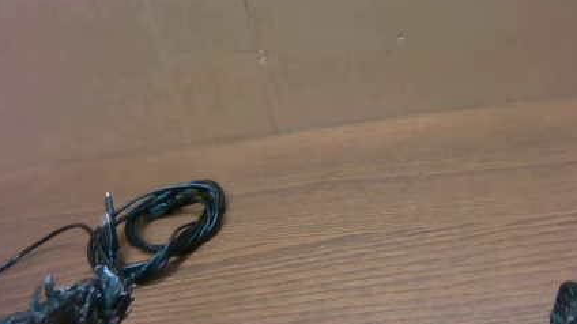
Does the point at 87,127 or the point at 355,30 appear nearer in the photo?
the point at 355,30

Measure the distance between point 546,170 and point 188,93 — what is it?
1.582ft

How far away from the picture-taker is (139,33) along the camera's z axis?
63.0cm

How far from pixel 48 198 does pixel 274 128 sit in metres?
0.32

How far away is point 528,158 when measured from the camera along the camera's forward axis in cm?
44.1

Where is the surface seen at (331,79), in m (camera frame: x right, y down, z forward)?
(0.061, -0.114, 0.606)

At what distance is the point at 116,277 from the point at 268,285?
5.78 inches

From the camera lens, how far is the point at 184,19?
609 millimetres

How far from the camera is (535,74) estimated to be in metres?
0.54

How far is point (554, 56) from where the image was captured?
52.9 centimetres

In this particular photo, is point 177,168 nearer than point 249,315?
No

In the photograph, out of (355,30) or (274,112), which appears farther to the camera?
(274,112)

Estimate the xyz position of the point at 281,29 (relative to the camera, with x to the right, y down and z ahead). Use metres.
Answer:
(-0.009, -0.178, 0.588)

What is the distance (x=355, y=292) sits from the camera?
0.34 meters

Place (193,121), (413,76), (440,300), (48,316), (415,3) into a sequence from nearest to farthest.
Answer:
(48,316), (440,300), (415,3), (413,76), (193,121)

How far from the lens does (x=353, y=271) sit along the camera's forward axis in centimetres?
36.6

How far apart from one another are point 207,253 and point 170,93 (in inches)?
12.17

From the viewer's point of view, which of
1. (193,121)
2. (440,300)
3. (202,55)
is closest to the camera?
(440,300)

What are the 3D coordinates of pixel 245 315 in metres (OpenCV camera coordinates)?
(-0.032, 0.119, 0.355)

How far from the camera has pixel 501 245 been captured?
345mm

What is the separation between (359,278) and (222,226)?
174mm

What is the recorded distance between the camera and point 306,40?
58.8 cm

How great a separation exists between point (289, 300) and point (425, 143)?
0.27 metres
